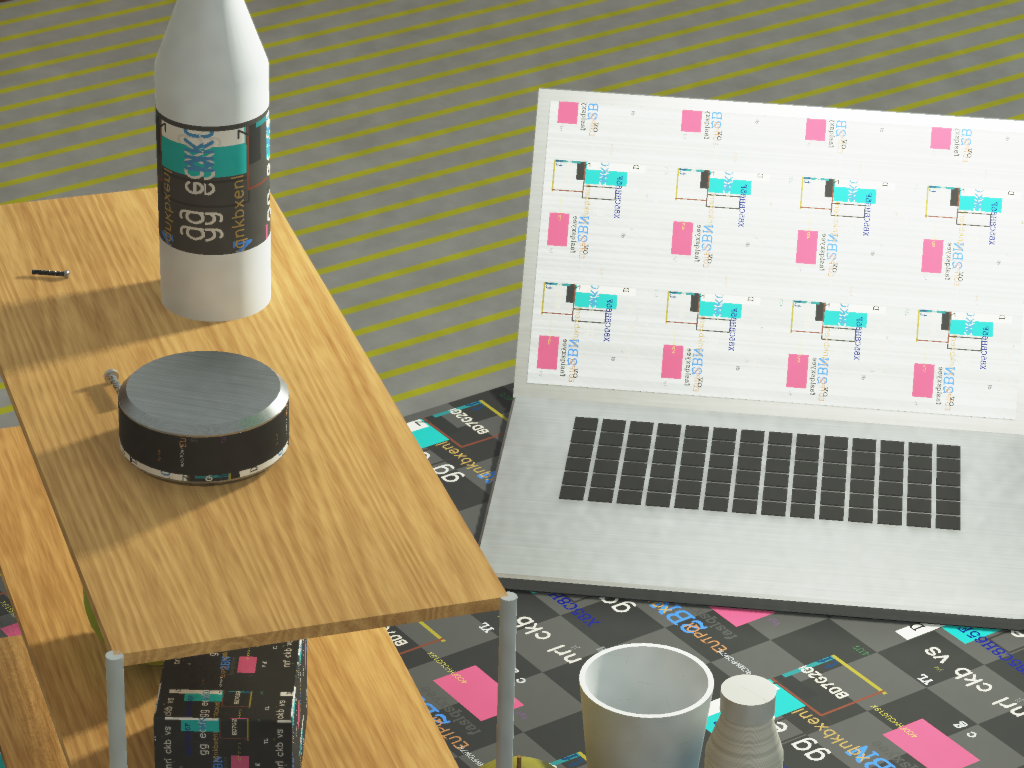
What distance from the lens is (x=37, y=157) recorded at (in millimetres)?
4893

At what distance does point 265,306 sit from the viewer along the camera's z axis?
6.124 ft

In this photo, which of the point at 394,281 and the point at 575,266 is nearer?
the point at 575,266

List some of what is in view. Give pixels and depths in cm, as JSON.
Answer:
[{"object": "box", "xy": [233, 709], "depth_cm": 165.3}, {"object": "can", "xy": [203, 418], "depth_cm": 168.4}]

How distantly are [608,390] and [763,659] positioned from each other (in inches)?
12.62

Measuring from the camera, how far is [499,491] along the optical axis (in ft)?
7.44

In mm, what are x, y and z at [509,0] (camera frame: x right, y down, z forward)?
(-4, -609, 5454)

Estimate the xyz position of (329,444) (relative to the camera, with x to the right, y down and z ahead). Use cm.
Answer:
(-9.2, 3.1, 173.5)

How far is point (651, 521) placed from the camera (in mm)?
2237

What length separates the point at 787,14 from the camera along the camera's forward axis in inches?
213.76

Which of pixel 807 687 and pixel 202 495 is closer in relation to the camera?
pixel 202 495

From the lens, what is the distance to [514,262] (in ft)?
15.20

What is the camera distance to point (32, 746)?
200.5 cm

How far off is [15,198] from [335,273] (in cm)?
50.1

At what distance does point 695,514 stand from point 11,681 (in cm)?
46.8

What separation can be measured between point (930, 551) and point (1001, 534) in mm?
54

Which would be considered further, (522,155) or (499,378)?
(522,155)

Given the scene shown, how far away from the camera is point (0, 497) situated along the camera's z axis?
1968 millimetres
